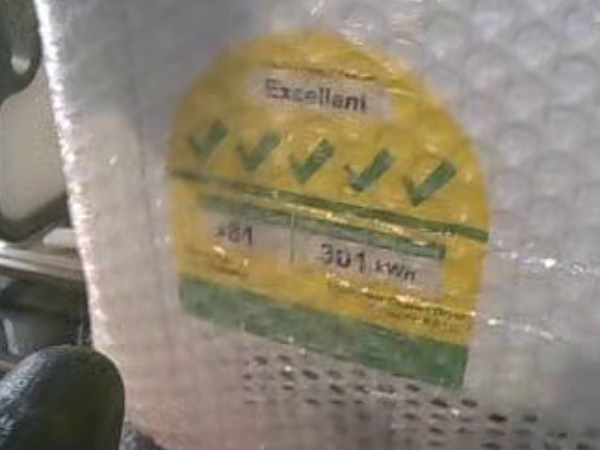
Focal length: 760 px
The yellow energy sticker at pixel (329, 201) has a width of 0.080 metres.
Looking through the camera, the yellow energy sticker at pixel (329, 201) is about 0.175 metres away.
